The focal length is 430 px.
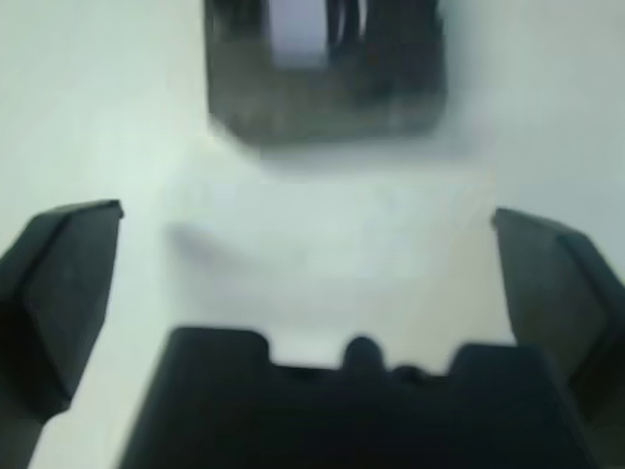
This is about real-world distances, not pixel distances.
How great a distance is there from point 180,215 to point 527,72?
11.0 centimetres

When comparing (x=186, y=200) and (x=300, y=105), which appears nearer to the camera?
(x=300, y=105)

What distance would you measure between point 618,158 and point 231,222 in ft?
0.364

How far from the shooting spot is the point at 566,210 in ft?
0.383

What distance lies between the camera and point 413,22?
110 mm

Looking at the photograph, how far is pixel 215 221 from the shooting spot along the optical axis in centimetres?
13.5

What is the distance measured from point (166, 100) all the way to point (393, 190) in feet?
0.251

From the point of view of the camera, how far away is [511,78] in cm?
12.2

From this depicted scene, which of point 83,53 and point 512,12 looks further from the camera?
point 83,53

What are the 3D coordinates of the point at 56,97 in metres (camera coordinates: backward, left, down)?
(-0.147, 0.083, -0.044)

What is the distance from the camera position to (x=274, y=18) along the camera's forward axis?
114mm

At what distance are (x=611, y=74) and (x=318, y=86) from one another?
8.0 cm

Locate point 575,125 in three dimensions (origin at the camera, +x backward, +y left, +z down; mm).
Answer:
(-118, -73, -30)

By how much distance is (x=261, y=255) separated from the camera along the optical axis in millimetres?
132

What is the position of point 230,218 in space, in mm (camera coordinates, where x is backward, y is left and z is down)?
(-134, 25, -5)

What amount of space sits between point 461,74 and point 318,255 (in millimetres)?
66

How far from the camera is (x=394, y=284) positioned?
4.92 inches

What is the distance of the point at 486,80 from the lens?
12.3 cm

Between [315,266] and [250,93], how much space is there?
51 millimetres

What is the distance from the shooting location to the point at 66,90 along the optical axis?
0.147m
